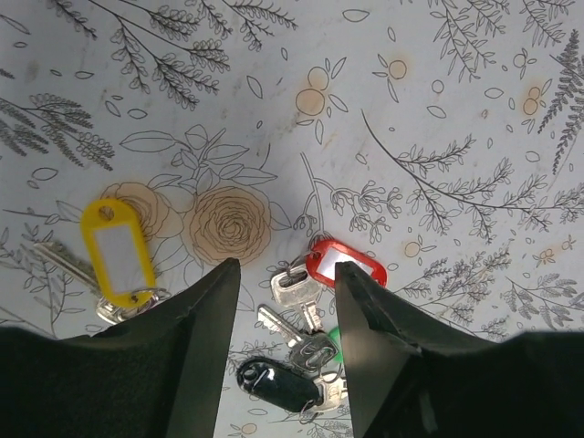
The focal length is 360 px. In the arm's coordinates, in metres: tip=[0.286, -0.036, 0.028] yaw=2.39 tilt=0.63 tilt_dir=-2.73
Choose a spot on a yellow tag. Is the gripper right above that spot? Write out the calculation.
Yellow tag: pixel (110, 224)
Going straight down, the gripper lands at: (274, 251)
Offset right in the image ≈ -0.068 m
Offset up in the image ≈ 0.020 m
Image right, in the arm's axes = (cos(yaw), sin(yaw)) = (cos(2.39), sin(2.39)) = (-0.731, 0.683)
Image up, in the arm's axes = (-sin(yaw), cos(yaw)) = (-0.683, -0.731)
Move = offset right * image right + offset up * image up = -0.068 * (-0.731, 0.683) + 0.020 * (-0.683, -0.731) = (0.036, -0.061) m
Target = tip + move = (0.286, -0.036) + (0.036, -0.061) = (0.322, -0.097) m
Distance to move = sqrt(0.036^2 + (-0.061)^2) = 0.071 m
Lined up (within 0.02 m)? 0.071 >= 0.02, so no
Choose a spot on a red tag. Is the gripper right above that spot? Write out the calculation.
Red tag: pixel (329, 251)
Going straight down, the gripper lands at: (274, 251)
Offset right in the image ≈ 0.026 m
Offset up in the image ≈ -0.002 m
Image right, in the arm's axes = (cos(yaw), sin(yaw)) = (cos(2.39), sin(2.39)) = (-0.731, 0.683)
Image up, in the arm's axes = (-sin(yaw), cos(yaw)) = (-0.683, -0.731)
Move = offset right * image right + offset up * image up = 0.026 * (-0.731, 0.683) + (-0.002) * (-0.683, -0.731) = (-0.018, 0.019) m
Target = tip + move = (0.286, -0.036) + (-0.018, 0.019) = (0.268, -0.017) m
Distance to move = sqrt((-0.018)^2 + 0.019^2) = 0.026 m
Lined up (within 0.02 m)? 0.026 >= 0.02, so no
